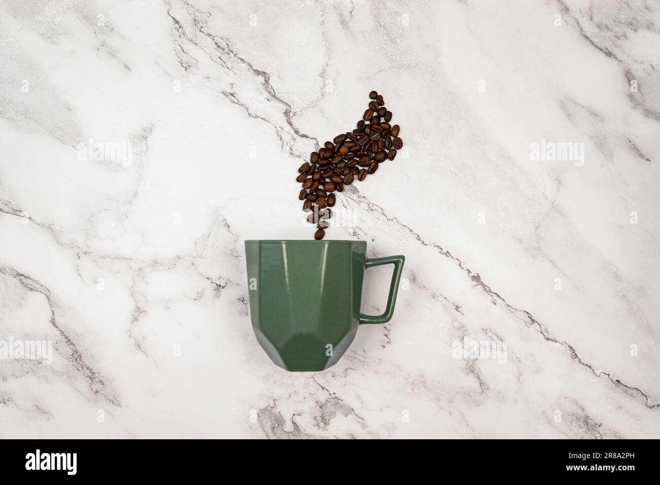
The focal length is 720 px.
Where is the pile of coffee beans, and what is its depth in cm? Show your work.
Location: (347, 161)
Endpoints: (305, 211), (389, 110)
Apparent size = sqrt((389 - 305)^2 + (211 - 110)^2) = 131 px
Real size ≈ 10.8 cm
Distance from the camera = focal length * real size / apparent size = 720 * 10.8 / 131 = 59.4 cm
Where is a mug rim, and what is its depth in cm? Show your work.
Location: (303, 241)
Endpoints: (244, 240), (366, 241)
Apparent size = sqrt((366 - 244)^2 + (241 - 240)^2) = 122 px
Real size ≈ 9.0 cm
Distance from the camera = focal length * real size / apparent size = 720 * 9.0 / 122 = 53.1 cm
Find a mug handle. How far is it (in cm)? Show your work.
Location: (392, 288)
Endpoints: (378, 323), (393, 256)
Apparent size = sqrt((393 - 378)^2 + (323 - 256)^2) = 69 px
Real size ≈ 5.3 cm
Distance from the camera = focal length * real size / apparent size = 720 * 5.3 / 69 = 55.3 cm
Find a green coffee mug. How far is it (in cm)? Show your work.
Location: (310, 298)
Endpoints: (252, 326), (402, 256)
Apparent size = sqrt((402 - 252)^2 + (326 - 256)^2) = 166 px
Real size ≈ 12.4 cm
Distance from the camera = focal length * real size / apparent size = 720 * 12.4 / 166 = 53.8 cm
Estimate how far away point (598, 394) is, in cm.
59.0
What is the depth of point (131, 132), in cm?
60.0
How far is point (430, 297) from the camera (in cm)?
59.5
